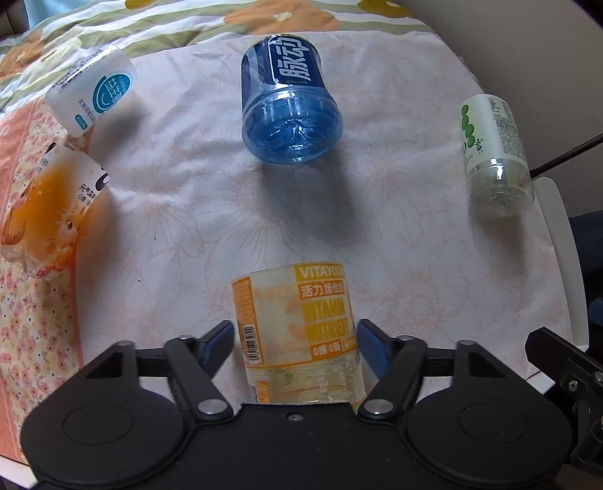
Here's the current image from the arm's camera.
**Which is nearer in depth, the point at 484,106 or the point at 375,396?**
The point at 375,396.

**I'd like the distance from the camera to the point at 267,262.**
0.177 m.

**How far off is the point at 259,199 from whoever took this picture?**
0.186 m.

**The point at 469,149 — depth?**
0.196 m.

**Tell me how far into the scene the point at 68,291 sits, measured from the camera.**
0.153 m.

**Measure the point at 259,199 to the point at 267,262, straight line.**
0.044 m.

